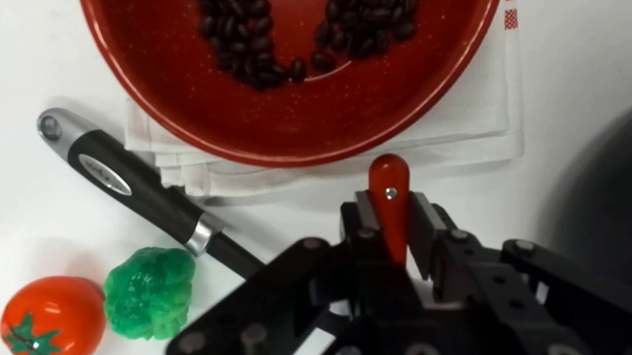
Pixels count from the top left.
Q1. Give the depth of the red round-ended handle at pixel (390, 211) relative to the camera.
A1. 15.9cm

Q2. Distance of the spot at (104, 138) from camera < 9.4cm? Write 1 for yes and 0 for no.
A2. 0

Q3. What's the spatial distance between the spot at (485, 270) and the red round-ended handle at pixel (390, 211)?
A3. 6.0cm

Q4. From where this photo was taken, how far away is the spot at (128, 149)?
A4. 22.0cm

